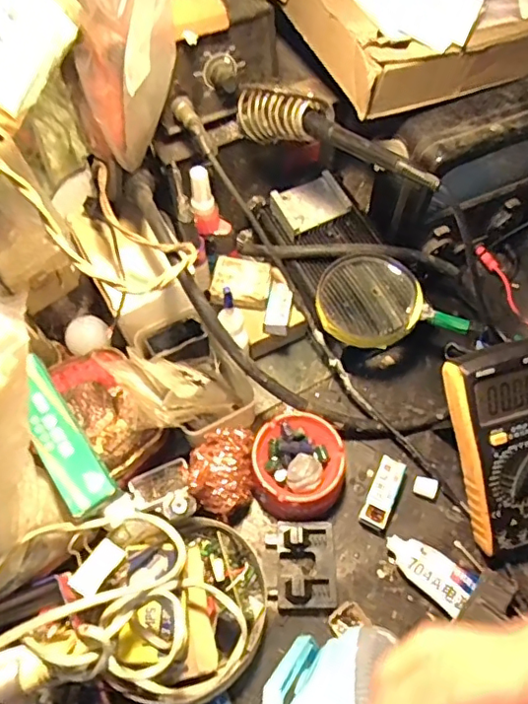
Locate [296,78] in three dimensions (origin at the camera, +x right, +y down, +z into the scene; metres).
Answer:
(0.033, -0.281, 0.570)

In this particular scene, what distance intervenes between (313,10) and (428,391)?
355mm

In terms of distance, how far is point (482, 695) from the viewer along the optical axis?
0.23 metres

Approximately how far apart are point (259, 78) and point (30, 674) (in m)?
0.49

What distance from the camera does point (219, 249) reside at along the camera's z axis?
1.753 ft

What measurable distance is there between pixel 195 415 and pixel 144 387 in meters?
0.05

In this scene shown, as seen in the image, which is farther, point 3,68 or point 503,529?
point 503,529

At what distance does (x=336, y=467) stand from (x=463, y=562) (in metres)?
0.13

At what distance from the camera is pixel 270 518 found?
1.603 ft

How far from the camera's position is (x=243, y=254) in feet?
1.84

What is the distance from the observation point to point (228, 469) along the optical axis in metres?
0.46

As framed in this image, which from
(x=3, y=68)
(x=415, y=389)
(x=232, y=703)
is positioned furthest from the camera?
(x=415, y=389)

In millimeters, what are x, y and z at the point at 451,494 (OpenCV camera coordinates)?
(166, 126, 491)

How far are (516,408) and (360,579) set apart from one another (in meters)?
0.19

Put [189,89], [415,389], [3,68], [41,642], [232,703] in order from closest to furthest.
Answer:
[3,68]
[41,642]
[232,703]
[189,89]
[415,389]

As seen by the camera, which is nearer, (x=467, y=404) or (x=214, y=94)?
(x=467, y=404)

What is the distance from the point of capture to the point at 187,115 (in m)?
0.47

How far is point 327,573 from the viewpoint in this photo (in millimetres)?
463

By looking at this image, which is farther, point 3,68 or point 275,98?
point 275,98

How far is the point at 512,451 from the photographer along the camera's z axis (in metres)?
0.44

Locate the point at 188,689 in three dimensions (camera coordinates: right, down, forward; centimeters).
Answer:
(-5.4, 24.3, 39.9)

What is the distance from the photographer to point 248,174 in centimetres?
56.0

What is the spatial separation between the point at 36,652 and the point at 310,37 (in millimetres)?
507
